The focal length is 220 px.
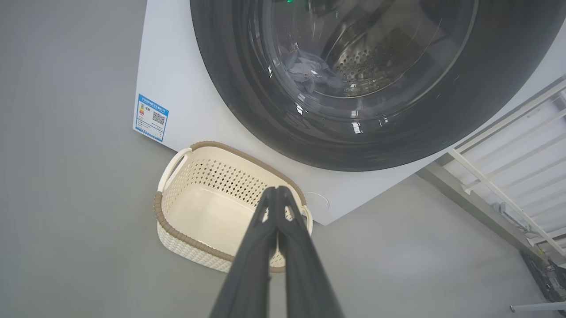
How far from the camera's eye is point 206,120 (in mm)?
451

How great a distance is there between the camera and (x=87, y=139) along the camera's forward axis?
45.7 centimetres

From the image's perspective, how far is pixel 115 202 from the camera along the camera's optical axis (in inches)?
16.39

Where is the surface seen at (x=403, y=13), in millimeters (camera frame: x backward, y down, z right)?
(-301, -202, 172)

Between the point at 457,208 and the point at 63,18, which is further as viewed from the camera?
the point at 457,208

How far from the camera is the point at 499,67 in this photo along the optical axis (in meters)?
0.27

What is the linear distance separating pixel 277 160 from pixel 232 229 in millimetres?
194

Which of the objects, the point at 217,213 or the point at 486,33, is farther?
the point at 217,213

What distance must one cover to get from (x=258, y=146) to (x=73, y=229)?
0.36m

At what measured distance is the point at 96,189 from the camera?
1.354 ft

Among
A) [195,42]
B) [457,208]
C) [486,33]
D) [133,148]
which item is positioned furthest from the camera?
[457,208]

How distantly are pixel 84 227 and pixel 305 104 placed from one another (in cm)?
44.8

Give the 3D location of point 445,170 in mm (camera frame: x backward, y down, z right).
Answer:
(-1550, 112, 1191)

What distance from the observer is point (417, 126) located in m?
0.35

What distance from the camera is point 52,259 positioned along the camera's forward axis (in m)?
0.32

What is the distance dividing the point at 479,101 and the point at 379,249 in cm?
58.7

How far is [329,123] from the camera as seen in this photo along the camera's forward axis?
0.40 metres

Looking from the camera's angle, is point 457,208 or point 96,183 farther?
point 457,208

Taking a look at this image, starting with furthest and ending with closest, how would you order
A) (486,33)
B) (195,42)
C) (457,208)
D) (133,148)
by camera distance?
(457,208)
(133,148)
(195,42)
(486,33)

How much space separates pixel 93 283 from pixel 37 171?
23.3cm

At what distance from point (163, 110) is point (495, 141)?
1.91 meters

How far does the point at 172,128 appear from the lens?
483 millimetres

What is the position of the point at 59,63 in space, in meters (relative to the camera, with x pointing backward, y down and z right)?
(-0.523, -0.234, -0.567)
